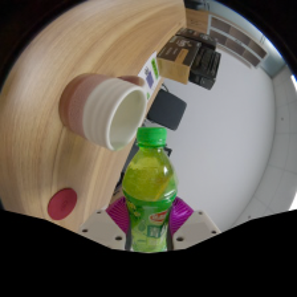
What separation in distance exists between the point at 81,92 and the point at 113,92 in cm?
3.6

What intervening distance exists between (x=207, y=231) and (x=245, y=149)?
5.734 ft

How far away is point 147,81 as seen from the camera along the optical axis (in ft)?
0.911

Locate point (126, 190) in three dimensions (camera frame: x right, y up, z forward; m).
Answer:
(-0.021, -0.038, 0.099)

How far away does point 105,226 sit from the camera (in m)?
0.071

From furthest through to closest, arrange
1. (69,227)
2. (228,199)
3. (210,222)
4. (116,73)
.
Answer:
1. (228,199)
2. (69,227)
3. (116,73)
4. (210,222)

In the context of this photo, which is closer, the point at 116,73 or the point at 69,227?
the point at 116,73

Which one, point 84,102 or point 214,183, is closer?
point 84,102

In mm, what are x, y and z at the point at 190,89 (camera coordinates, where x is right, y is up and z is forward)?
(558, 793, 1362)

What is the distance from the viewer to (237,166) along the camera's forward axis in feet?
4.037

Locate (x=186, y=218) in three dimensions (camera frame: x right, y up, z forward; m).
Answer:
(0.033, -0.062, 0.084)

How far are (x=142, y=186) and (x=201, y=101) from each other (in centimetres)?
156.3

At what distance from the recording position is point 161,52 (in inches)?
9.21

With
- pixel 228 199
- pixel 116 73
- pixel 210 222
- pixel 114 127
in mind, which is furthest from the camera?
pixel 228 199

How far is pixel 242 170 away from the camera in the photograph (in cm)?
121.4

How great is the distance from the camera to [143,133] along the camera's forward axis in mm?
95

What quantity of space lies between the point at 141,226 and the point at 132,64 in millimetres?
259

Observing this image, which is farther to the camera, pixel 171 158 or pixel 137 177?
pixel 171 158

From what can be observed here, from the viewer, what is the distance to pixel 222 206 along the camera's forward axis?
127.6 centimetres

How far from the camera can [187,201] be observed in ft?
4.543

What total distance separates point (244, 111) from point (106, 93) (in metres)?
1.874

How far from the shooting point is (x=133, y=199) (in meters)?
0.095

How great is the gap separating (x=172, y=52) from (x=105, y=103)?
0.283 metres
